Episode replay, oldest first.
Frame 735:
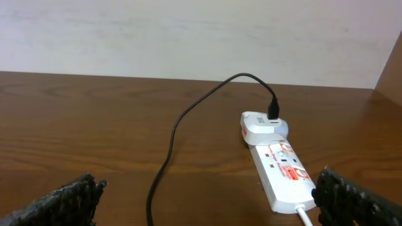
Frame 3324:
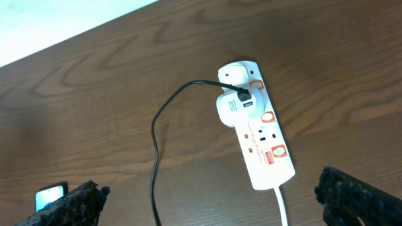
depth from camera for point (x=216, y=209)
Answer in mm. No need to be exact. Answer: roughly 354mm
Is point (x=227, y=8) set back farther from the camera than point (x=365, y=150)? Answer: yes
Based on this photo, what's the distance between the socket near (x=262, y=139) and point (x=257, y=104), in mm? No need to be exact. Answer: roughly 58mm
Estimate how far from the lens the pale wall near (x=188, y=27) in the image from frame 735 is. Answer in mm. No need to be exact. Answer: roughly 550mm
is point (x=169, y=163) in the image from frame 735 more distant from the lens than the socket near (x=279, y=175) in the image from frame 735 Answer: yes
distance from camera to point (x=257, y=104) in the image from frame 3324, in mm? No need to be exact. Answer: roughly 314mm
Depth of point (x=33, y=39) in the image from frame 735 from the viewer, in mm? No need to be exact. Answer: roughly 547mm
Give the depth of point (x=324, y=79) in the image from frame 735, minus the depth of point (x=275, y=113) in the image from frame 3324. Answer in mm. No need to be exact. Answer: 267mm
